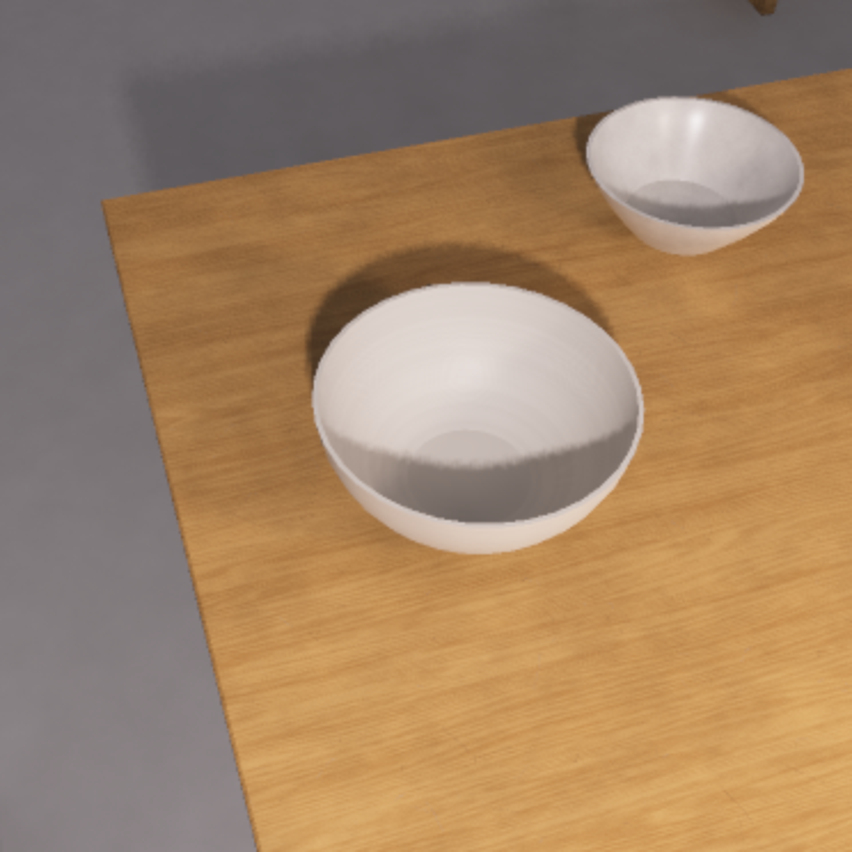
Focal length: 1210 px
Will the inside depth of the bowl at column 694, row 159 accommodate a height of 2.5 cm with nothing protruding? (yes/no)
Yes.

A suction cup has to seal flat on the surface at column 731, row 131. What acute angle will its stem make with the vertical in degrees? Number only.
59

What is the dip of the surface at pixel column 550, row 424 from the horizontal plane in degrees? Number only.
42

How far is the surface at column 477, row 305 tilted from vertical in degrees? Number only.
12

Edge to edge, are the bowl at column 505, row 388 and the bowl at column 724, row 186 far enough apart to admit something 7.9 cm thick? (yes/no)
Yes.

